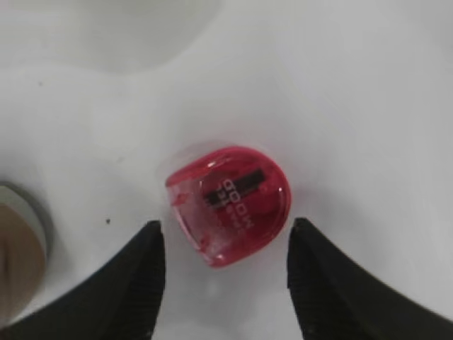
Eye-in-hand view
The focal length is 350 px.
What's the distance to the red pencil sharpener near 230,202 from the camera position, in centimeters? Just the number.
11.7
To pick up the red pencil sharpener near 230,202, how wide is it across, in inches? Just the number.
1.6
